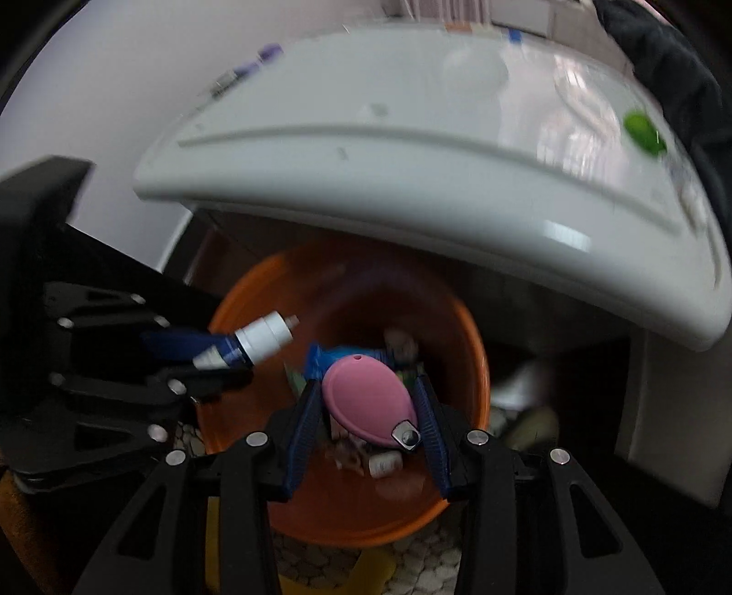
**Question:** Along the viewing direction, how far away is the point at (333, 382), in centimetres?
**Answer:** 12.4 centimetres

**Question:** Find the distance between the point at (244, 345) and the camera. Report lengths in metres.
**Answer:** 0.151 metres

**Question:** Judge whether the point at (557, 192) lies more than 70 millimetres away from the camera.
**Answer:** yes

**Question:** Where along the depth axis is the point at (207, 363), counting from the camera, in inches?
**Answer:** 5.5 inches

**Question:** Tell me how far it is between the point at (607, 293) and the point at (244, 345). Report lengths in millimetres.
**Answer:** 205 millimetres

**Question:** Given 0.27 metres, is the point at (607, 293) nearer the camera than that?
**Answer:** yes

